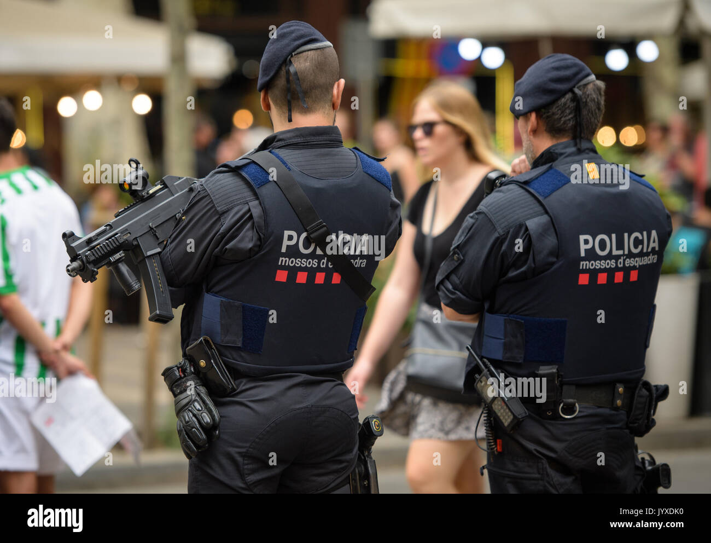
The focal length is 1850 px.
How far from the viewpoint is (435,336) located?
823 cm

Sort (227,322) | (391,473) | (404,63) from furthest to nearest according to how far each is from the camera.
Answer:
(404,63) > (391,473) > (227,322)

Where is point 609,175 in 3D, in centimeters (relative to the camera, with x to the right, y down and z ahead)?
(83, -31, 603)

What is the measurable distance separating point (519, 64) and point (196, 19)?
10.2m

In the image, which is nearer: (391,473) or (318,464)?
(318,464)

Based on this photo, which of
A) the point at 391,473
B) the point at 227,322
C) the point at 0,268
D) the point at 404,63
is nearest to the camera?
the point at 227,322

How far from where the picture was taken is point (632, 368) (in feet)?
20.1

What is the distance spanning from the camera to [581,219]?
5.80 meters

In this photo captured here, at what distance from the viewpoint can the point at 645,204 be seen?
19.9 feet

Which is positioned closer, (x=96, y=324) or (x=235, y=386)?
(x=235, y=386)

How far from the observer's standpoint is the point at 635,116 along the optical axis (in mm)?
33781

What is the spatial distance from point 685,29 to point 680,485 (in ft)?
23.3

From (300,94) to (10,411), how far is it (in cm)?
290

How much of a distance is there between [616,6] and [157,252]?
1113cm

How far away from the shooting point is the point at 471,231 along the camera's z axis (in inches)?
235

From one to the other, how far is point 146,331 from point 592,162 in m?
6.94

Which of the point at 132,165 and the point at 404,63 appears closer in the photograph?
the point at 132,165

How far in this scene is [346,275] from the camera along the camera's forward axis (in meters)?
5.56

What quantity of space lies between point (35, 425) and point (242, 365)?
2777 mm

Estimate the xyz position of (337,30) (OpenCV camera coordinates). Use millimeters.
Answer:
(-315, -4143, 31891)

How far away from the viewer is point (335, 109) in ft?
19.1

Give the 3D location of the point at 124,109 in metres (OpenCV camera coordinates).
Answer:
(-3.44, -2.42, 27.67)

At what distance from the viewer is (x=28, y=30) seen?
60.1 ft
